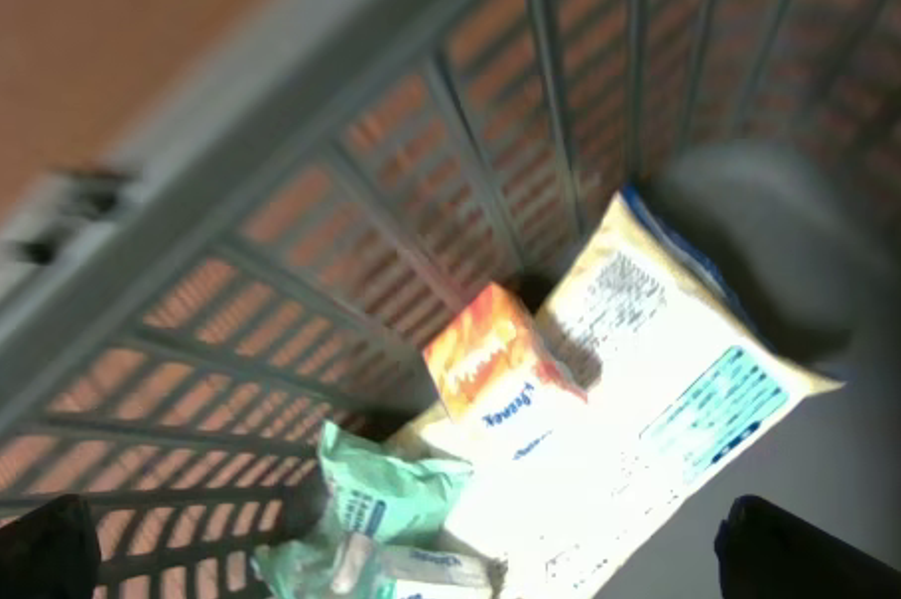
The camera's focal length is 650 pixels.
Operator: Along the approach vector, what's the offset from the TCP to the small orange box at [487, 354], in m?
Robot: 0.183
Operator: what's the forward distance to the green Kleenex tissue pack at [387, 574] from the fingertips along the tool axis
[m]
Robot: 0.144
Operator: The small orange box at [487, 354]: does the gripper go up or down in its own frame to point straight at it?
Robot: down
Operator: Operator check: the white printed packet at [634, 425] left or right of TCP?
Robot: right
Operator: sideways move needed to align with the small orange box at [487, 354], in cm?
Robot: 3.9 to the right
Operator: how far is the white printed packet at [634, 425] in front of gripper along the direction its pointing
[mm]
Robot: 165
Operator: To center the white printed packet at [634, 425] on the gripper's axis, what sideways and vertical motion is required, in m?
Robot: 0.104 to the right, 0.103 down
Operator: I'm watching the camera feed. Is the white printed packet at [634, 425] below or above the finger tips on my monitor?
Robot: above
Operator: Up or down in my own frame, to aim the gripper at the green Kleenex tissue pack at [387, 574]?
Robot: down
